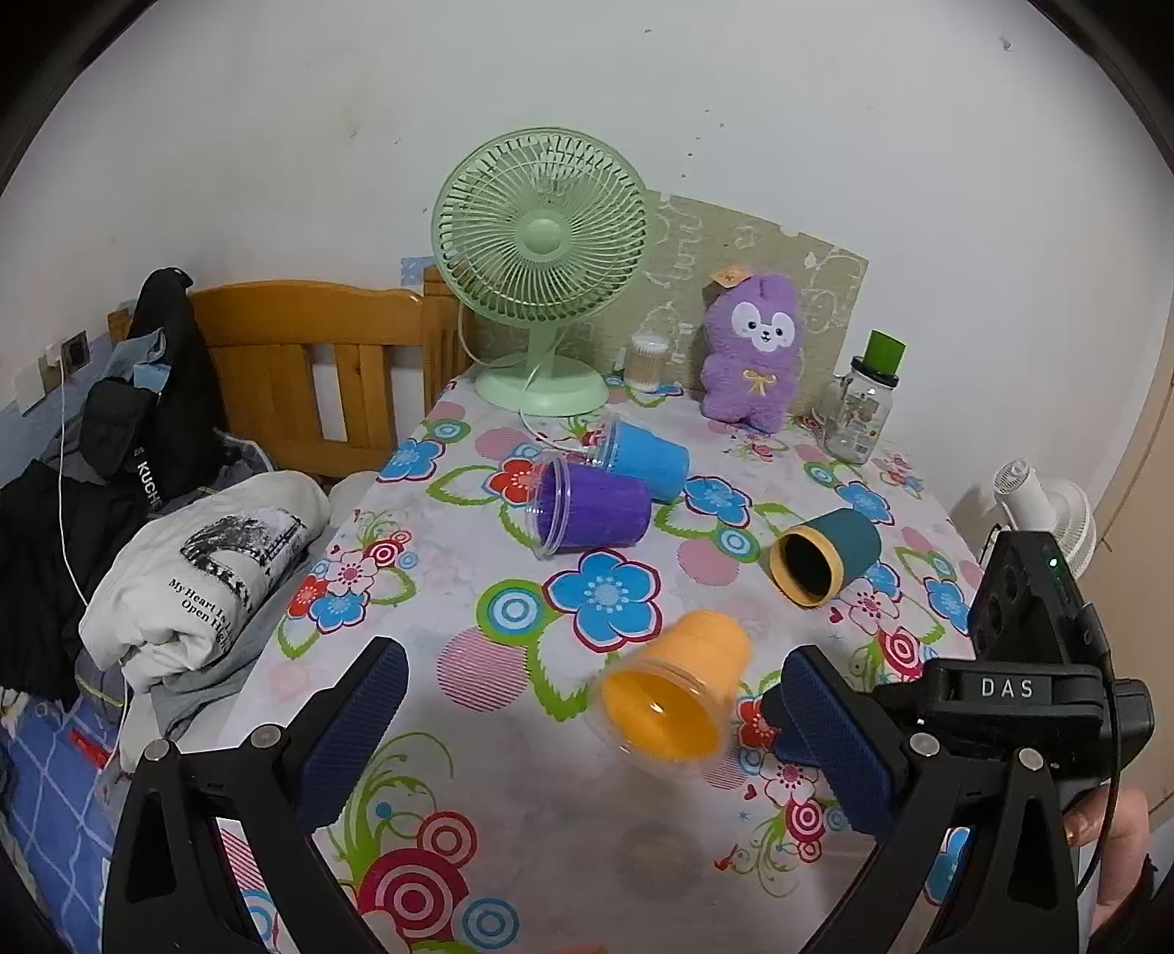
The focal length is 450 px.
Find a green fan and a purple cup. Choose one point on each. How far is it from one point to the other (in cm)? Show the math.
Green fan: at (540, 223), depth ≈ 34.6 cm
Purple cup: at (580, 505), depth ≈ 30.8 cm
Gap across the image ≈ 25.8 cm
Depth gap = 34.6 - 30.8 = 3.8 cm
Total distance = sqrt(gap across the image^2 + depth gap^2) = sqrt(25.8^2 + 3.8^2) = 26.1 cm
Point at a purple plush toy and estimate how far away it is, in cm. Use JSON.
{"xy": [752, 326], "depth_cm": 52.2}
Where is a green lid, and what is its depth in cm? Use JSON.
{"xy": [882, 356], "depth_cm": 46.9}
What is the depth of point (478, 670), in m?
0.254
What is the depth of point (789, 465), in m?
0.516
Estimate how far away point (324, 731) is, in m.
0.067
